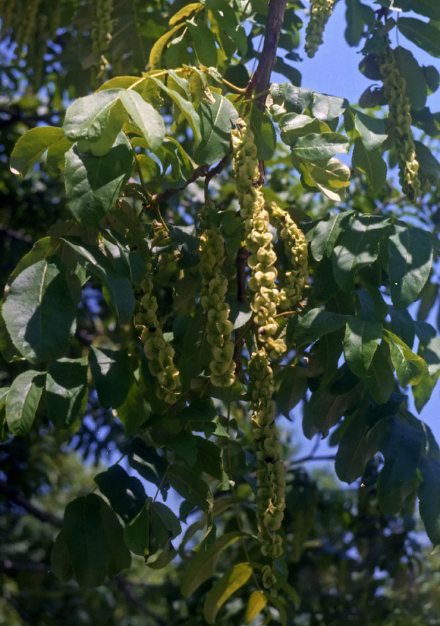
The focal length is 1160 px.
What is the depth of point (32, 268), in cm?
116.3
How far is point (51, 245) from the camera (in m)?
1.201
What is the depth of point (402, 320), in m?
1.404
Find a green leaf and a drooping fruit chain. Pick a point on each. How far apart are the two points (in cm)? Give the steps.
Green leaf: pixel (398, 463), depth ≈ 128.7 cm
Drooping fruit chain: pixel (217, 307), depth ≈ 121.5 cm
Offset across the image ≈ 26.4 cm
Depth offset = 128.7 − 121.5 = 7.2 cm
Total distance = √(offset across the image² + depth offset²) = √(26.4² + 7.2²) = 27.4 cm
